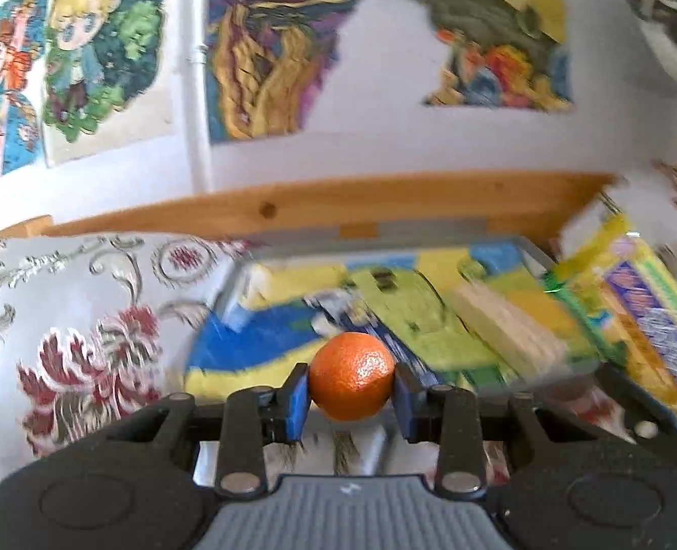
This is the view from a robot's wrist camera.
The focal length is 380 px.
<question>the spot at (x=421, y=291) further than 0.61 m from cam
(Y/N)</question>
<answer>N.</answer>
